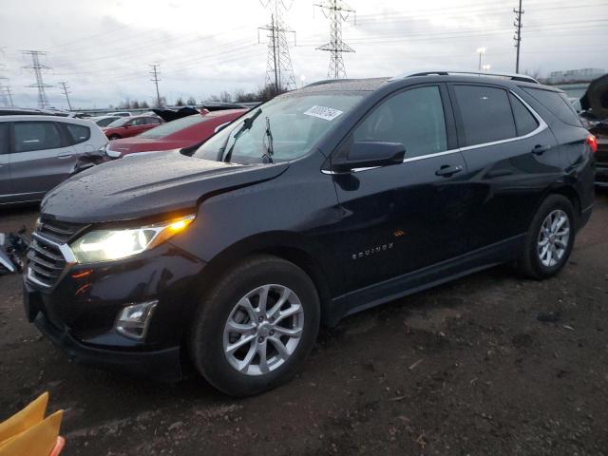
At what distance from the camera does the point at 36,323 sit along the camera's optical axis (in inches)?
102

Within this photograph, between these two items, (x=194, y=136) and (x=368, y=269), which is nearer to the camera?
(x=368, y=269)

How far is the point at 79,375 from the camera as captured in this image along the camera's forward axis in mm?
2930

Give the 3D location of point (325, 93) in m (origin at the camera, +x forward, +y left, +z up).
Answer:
(3.50, -0.15, 0.95)

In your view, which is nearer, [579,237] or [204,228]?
[204,228]

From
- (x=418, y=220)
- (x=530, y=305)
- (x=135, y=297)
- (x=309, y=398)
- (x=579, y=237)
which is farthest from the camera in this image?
(x=579, y=237)

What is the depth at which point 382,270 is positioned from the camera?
3.08 metres

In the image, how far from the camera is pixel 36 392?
2777 millimetres

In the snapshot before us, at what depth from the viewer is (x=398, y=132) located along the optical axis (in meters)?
3.24

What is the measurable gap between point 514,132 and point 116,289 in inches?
125

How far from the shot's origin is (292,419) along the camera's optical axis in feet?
8.16

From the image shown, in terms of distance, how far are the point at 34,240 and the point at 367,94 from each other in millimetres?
2149

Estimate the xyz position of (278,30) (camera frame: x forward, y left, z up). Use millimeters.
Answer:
(46969, 2396, 18758)

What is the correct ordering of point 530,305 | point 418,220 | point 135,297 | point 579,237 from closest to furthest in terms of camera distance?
point 135,297 → point 418,220 → point 530,305 → point 579,237

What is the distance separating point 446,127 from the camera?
3465 millimetres

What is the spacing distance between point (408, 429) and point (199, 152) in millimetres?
2358

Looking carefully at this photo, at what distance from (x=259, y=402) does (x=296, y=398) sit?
0.20 metres

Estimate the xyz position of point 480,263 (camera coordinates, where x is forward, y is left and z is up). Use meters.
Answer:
(3.75, -1.34, -0.27)

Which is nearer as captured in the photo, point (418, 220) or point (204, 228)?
point (204, 228)

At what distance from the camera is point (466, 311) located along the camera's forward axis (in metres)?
3.73

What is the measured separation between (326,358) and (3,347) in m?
2.17

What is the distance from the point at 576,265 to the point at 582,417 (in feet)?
8.68

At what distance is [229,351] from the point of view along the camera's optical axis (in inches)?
98.5
